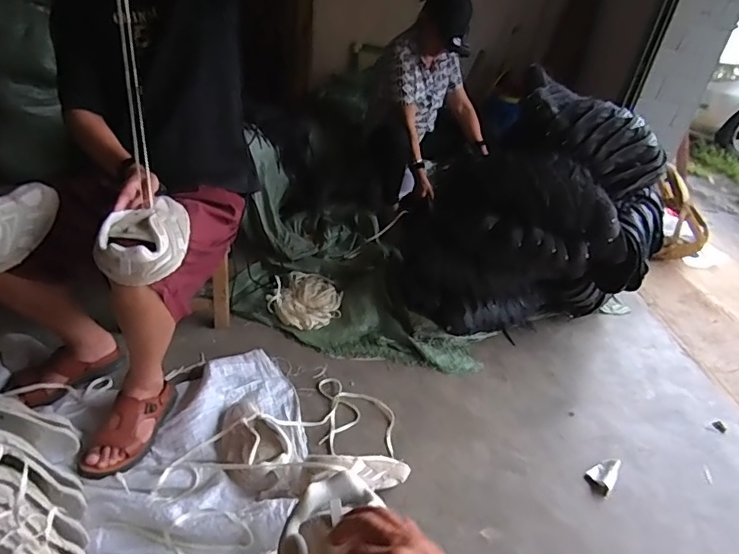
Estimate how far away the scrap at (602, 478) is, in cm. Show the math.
Edges: (603, 460), (603, 497)
True span ≈ 10.0 cm
Span in pixels = 497 − 460 = 37 px
Focal length ≈ 500 px
Depth = focal length × true span / span in pixels = 500 × 10.0 / 37 = 135.1 cm
